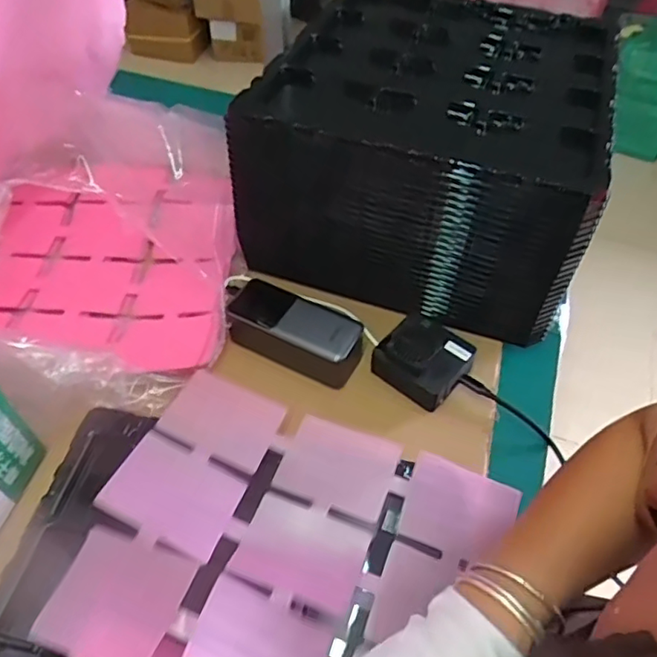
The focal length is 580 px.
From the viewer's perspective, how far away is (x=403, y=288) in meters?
0.646

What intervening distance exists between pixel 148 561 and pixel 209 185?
0.428 meters

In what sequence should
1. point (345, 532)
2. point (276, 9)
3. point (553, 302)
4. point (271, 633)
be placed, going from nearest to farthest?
point (271, 633), point (345, 532), point (553, 302), point (276, 9)

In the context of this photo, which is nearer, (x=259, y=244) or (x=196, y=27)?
(x=259, y=244)

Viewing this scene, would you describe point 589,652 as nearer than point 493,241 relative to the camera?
Yes

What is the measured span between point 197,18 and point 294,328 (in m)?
2.189

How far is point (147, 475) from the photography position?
17.17 inches

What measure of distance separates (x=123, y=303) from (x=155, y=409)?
14.8 cm

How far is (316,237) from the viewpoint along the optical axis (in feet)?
1.997

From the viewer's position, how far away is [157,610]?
0.369 metres

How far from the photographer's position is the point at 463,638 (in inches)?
12.81

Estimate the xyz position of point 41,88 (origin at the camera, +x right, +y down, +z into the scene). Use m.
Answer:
(-0.336, -0.282, 0.682)

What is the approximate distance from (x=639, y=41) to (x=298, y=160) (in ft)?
7.663

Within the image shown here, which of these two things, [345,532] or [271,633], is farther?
[345,532]

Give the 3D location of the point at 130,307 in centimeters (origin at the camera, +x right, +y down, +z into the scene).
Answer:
(-21.0, -2.3, 62.1)

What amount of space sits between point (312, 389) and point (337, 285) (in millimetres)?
142

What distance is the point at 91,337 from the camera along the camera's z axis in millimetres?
591

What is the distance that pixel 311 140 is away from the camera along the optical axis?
511mm

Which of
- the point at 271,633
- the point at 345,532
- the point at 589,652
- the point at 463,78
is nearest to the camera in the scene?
the point at 589,652

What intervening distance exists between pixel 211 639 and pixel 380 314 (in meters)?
0.357

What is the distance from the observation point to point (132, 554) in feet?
1.306

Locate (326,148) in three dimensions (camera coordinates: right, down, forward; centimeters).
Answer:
(-0.2, -16.0, 51.1)

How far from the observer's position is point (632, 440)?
0.421 m
